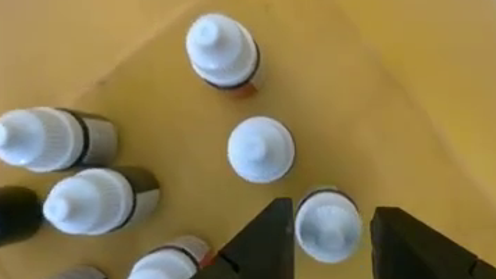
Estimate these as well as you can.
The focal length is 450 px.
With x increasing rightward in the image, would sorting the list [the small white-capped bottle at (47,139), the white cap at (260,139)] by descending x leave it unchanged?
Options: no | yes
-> no
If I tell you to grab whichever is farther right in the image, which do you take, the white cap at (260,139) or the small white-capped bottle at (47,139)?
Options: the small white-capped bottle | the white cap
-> the white cap
